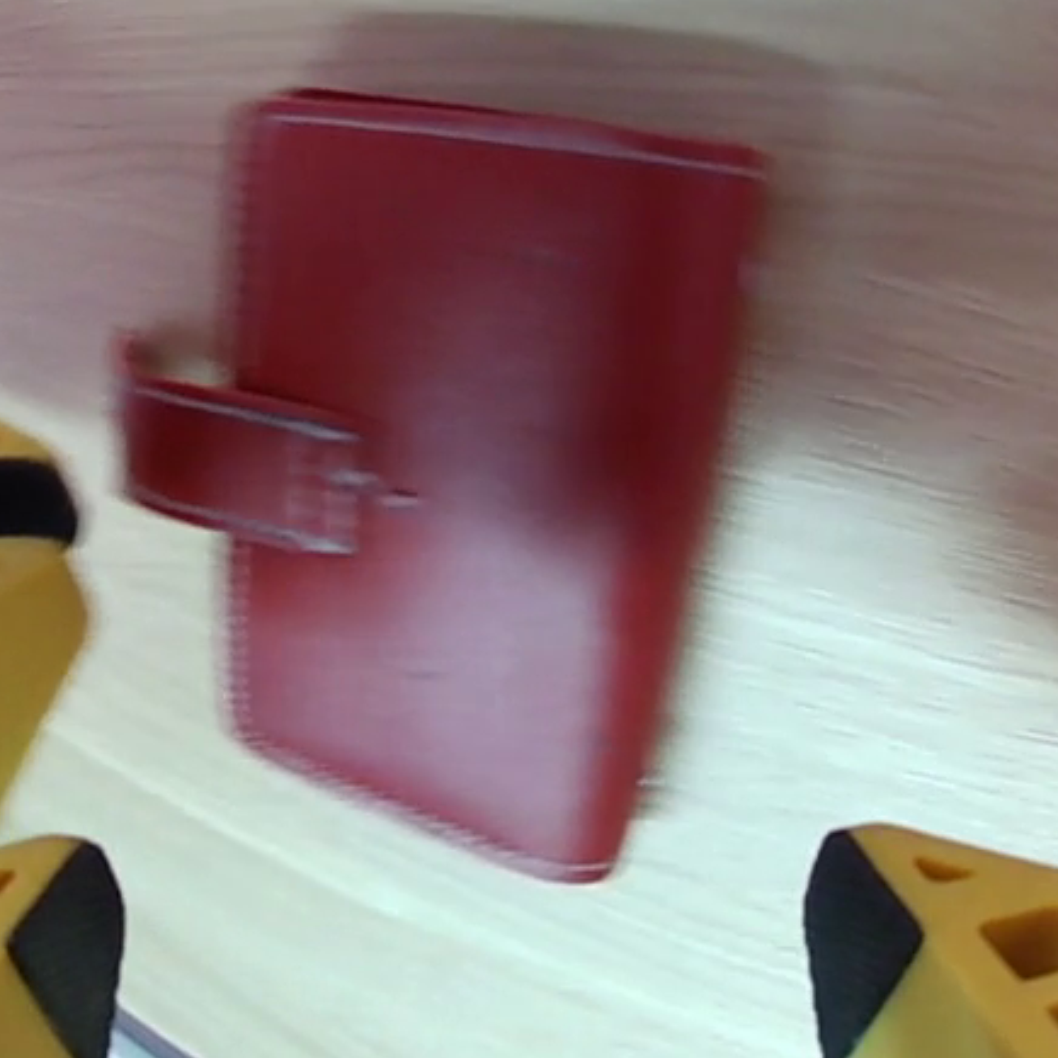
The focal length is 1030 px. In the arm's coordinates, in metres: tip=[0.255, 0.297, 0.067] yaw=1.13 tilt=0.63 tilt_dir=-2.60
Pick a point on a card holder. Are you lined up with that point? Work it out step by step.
Card holder: at (491, 454)
Where the gripper would land if it went straight down: (653, 707)
Offset right in the picture ≈ -0.021 m
Offset up in the picture ≈ 0.033 m
Picture right, in the arm's axes = (cos(yaw), sin(yaw)) = (cos(1.13), sin(1.13)) = (0.427, 0.904)
Picture up, in the arm's axes = (-sin(yaw), cos(yaw)) = (-0.904, 0.427)
Move = offset right * picture right + offset up * picture up = -0.021 * (0.427, 0.904) + 0.033 * (-0.904, 0.427) = (-0.039, -0.005) m
Target = tip + move = (0.255, 0.297) + (-0.039, -0.005) = (0.216, 0.292) m
Length of the move = sqrt((-0.039)^2 + (-0.005)^2) = 0.039 m
Lined up (within 0.02 m)? 0.039 >= 0.02, so no
